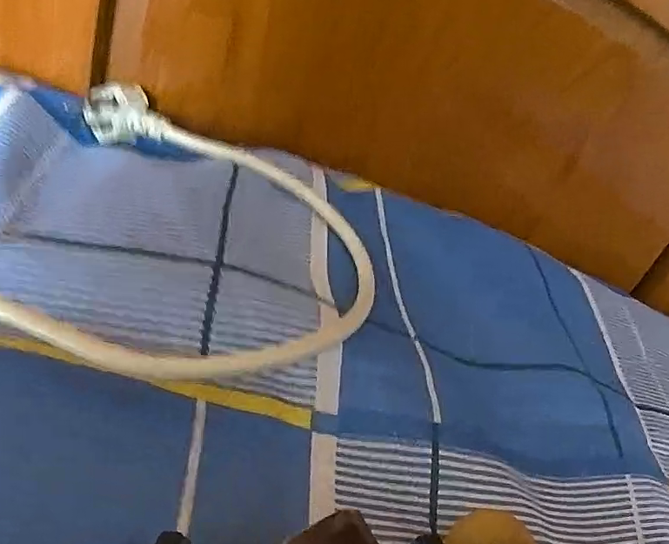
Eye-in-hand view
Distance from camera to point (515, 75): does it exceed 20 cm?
Yes.
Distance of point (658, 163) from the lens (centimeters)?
29.7 cm.
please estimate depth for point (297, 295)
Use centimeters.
18.7 cm.
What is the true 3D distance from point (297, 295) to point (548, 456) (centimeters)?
11.1 cm.
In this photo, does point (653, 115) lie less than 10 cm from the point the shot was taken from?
No.
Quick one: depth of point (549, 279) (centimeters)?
27.6 cm.
